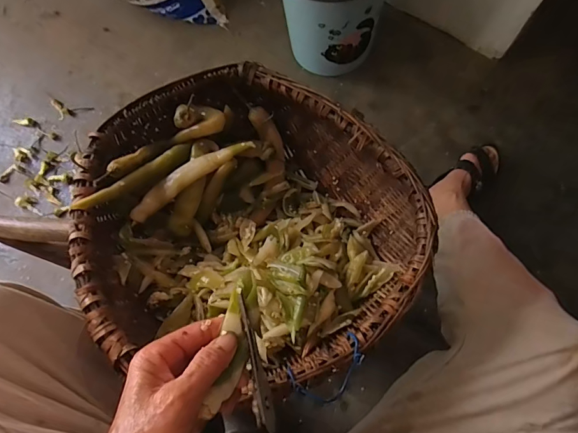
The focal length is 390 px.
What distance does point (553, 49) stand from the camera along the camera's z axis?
2.944 ft

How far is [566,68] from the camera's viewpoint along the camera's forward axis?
0.886 m

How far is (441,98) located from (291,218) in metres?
0.619

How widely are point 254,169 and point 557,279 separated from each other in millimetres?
673

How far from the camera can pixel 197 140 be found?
0.467 metres

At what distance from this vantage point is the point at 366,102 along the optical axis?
36.34 inches

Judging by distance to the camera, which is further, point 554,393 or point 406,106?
point 406,106

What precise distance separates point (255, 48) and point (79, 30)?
0.488m

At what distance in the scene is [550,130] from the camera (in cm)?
86.1

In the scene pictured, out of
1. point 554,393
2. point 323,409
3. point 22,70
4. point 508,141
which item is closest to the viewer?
point 554,393

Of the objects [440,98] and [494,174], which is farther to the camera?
[440,98]

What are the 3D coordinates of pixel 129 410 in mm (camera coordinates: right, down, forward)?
(-102, 123, 248)

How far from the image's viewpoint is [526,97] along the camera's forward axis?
89.7 cm

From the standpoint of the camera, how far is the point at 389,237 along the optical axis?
47.2 cm

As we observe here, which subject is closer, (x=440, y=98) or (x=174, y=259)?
(x=174, y=259)

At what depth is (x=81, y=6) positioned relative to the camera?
106.5 centimetres

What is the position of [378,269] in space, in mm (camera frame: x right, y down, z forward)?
(99, 59, 431)

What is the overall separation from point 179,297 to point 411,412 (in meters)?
0.280

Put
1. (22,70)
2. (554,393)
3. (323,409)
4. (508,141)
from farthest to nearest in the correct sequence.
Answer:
(22,70) → (508,141) → (323,409) → (554,393)

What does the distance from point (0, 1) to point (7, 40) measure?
0.434 ft

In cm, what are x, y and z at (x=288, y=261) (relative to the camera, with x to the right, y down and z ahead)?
(-0.1, 5.0, 43.0)

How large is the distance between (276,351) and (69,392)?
0.192 metres

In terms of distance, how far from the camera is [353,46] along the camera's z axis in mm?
860
